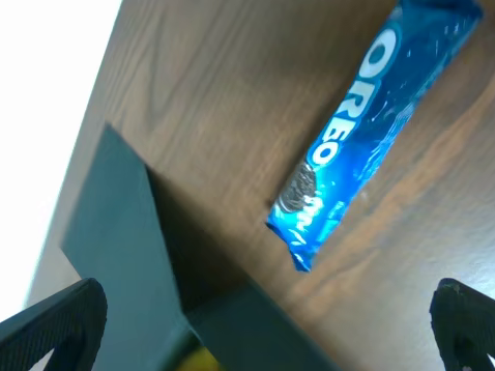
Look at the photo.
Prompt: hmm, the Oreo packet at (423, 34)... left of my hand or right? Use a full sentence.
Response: The side of the gripper that the Oreo packet is on is the right.

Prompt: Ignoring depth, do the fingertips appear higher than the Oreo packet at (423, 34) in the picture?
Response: Nope.

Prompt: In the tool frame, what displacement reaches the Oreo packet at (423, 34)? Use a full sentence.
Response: The TCP reaches the Oreo packet at (423, 34) after a tool-frame translation of 8.0 cm right, 6.9 cm up and 11.8 cm forward.

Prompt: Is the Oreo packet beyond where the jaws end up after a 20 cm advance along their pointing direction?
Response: nope

